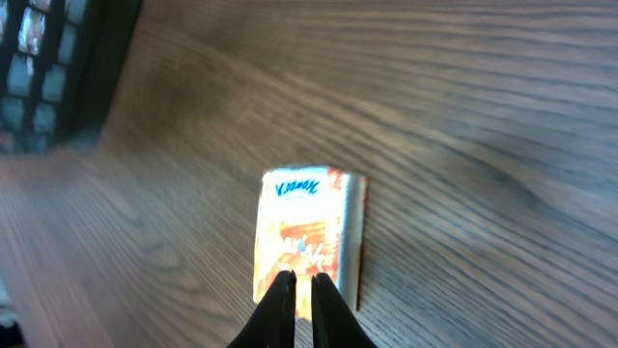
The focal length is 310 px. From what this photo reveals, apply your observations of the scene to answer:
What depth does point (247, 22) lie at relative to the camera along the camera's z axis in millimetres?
224

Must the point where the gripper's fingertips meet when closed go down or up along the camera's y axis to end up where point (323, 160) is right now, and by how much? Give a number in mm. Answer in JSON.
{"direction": "up", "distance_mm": 42}

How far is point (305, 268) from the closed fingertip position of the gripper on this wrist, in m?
0.06

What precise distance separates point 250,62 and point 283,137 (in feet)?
0.21

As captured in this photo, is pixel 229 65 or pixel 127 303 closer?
pixel 229 65

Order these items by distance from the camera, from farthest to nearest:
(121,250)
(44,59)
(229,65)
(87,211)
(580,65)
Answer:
(87,211) > (121,250) > (44,59) > (229,65) > (580,65)

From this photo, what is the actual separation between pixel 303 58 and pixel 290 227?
10.6 cm

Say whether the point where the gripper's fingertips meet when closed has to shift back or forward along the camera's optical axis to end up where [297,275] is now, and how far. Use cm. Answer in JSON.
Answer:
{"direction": "forward", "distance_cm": 5.9}

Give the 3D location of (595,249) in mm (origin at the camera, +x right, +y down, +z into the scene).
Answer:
(108, 29, 116)

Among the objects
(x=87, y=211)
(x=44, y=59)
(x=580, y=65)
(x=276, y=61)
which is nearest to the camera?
(x=580, y=65)

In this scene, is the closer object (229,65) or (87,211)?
(229,65)

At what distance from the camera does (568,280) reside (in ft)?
0.39

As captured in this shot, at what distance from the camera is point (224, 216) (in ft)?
0.73

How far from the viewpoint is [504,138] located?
5.30 inches

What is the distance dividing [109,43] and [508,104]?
0.33 metres

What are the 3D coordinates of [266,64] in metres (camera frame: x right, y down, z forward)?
(-0.027, -0.073, 0.211)

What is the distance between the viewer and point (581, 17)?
12.4 cm

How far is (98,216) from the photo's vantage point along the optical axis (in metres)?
0.32

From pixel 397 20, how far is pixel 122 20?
0.877 ft

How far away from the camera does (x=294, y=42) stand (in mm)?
200

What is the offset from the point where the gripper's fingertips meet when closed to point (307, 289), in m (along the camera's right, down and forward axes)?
(0.001, 0.021, 0.056)

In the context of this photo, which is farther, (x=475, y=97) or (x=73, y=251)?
(x=73, y=251)

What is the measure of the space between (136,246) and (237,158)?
0.14 m

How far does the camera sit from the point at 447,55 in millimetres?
150

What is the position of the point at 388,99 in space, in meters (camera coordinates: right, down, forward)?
(0.043, -0.039, 0.164)

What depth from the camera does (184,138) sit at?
25.3 cm

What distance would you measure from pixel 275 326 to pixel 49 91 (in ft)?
1.05
